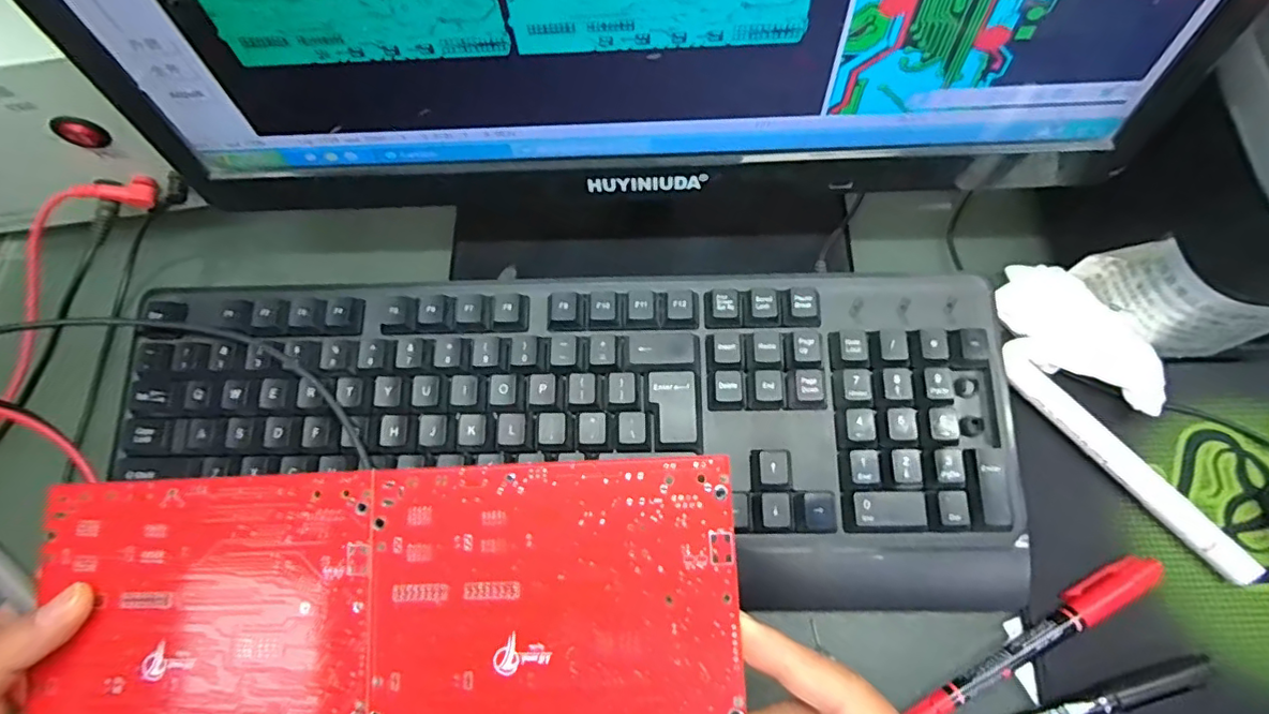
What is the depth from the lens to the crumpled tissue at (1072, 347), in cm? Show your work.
Opposite edges: (1005, 271), (1165, 403)
Real size across the view ≈ 10.5 cm
Size in the image = √((1165 − 1005)² + (403 − 271)²) = 207 px
Focal length ≈ 600 px
Distance from the camera = focal length × real size / size in the image = 600 × 10.5 / 207 = 30.4 cm
